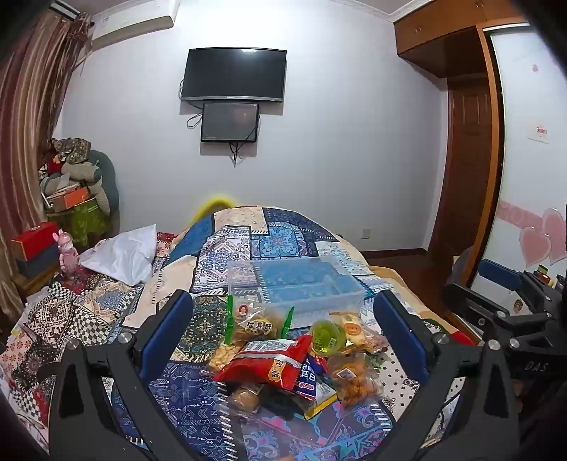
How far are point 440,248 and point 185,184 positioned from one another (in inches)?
96.34

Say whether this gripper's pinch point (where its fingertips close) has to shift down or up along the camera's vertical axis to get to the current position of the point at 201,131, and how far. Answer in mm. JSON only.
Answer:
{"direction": "up", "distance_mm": 703}

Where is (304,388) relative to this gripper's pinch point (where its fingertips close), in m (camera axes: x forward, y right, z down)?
(0.080, 0.025, 0.157)

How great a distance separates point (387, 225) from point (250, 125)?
1.514 metres

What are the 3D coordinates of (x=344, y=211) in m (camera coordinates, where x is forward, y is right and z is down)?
(1.798, 0.510, -0.153)

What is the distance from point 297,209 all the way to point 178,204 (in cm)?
93.7

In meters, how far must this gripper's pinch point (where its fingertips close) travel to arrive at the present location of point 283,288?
0.396

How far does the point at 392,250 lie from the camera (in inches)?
81.26

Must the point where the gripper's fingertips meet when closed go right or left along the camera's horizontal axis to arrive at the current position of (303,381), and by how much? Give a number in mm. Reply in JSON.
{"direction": "right", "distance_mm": 24}

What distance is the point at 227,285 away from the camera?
0.513 meters

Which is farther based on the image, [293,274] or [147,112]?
[147,112]

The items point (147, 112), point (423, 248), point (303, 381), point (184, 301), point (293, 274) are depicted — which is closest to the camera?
point (184, 301)

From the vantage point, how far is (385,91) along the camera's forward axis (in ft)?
4.815

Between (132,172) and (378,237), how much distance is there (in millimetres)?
2234

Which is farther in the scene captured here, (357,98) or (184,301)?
(357,98)

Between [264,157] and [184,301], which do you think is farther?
[264,157]

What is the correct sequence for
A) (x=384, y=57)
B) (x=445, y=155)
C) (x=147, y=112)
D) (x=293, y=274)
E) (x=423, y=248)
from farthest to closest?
1. (x=423, y=248)
2. (x=445, y=155)
3. (x=384, y=57)
4. (x=147, y=112)
5. (x=293, y=274)

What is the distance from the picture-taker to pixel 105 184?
121.2cm

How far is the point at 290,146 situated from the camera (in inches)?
60.30

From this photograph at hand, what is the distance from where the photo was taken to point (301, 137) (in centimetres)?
151.8

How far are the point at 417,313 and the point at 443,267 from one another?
1.897m

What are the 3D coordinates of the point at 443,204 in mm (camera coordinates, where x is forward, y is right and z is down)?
(1779, 1631, -252)

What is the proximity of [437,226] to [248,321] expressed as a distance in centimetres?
229.6

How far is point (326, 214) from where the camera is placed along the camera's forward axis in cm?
177.7

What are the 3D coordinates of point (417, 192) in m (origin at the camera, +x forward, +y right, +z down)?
(1.864, 1.339, -0.364)

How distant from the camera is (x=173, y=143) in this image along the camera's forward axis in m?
1.364

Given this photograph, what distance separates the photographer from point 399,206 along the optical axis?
1.881m
